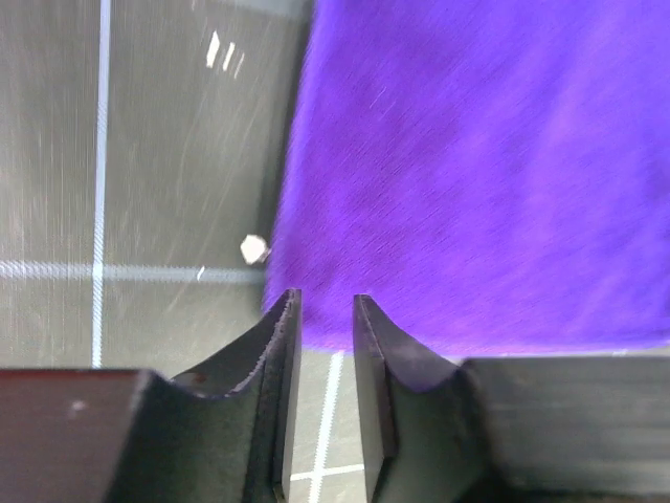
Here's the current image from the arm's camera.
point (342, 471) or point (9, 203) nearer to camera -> point (9, 203)
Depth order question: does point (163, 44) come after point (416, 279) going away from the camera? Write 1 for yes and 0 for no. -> 0
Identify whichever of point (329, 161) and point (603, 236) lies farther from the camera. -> point (603, 236)
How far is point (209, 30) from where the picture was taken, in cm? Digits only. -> 15.0
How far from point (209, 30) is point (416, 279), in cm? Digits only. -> 13.5
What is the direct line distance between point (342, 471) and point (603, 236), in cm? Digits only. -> 19.2
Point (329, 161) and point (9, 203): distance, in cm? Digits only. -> 11.7
